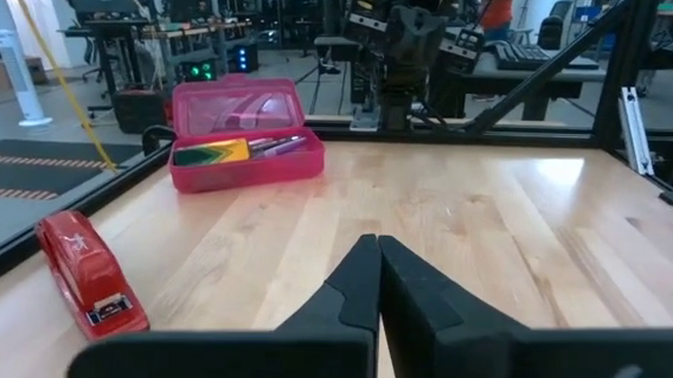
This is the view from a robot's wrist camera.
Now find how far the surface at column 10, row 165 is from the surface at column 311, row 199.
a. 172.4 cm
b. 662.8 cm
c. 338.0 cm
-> c
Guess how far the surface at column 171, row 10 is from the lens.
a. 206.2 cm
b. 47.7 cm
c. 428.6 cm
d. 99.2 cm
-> c
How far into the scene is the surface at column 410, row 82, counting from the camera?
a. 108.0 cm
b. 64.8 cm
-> b
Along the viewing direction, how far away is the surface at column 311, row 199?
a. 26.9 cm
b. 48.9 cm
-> b
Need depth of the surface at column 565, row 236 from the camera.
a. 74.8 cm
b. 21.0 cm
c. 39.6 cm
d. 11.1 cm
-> c
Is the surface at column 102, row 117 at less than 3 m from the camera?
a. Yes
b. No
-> b
